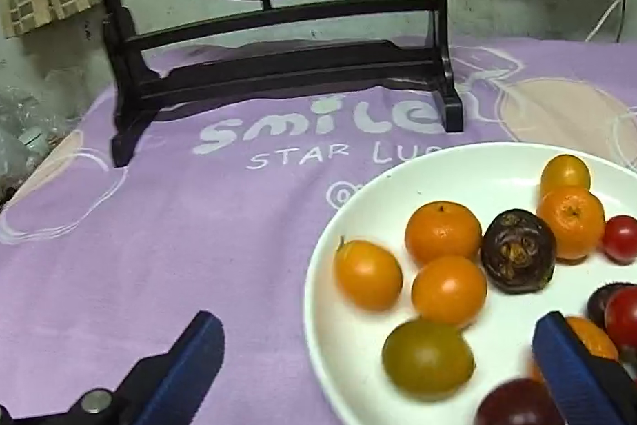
Which is horizontally closer to the image's left edge, the red tomato at (x=634, y=316) or the orange at (x=369, y=274)? -> the orange
If I want a cropped picture showing the orange at (x=369, y=274) without the red tomato at (x=634, y=316), should I cut from the left or right side? -> right
